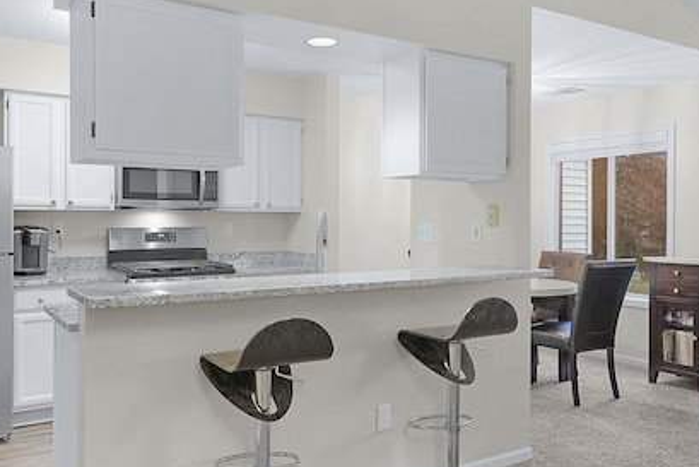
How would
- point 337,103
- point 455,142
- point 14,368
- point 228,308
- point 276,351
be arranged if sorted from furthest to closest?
1. point 337,103
2. point 14,368
3. point 455,142
4. point 228,308
5. point 276,351

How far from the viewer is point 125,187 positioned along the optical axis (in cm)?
450

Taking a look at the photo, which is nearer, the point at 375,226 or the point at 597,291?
the point at 597,291

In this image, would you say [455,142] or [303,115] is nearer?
[455,142]

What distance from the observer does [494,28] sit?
3.35 metres

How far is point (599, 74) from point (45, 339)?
4.24 m

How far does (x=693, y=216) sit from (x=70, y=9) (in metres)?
4.70

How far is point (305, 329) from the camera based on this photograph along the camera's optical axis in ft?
7.08

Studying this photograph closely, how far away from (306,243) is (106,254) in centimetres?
156

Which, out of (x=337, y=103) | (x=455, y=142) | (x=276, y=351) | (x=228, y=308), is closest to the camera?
(x=276, y=351)

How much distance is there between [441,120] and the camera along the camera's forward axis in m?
3.18

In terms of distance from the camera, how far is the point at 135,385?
233cm

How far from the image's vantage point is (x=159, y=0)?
8.11 ft

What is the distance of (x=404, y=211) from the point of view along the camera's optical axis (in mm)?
5954

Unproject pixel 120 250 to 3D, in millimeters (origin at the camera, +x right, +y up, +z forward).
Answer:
(-1686, -125, 4794)

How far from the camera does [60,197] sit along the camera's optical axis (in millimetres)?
4318

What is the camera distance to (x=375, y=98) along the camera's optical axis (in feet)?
18.7

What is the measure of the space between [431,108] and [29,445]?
2.87 meters

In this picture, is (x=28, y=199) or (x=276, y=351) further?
(x=28, y=199)

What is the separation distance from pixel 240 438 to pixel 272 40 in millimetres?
1748

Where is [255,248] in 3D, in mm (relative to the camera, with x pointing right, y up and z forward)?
(-793, -129, 5519)

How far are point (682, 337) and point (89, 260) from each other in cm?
434

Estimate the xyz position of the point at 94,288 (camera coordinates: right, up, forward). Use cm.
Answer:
(-97, -21, 247)
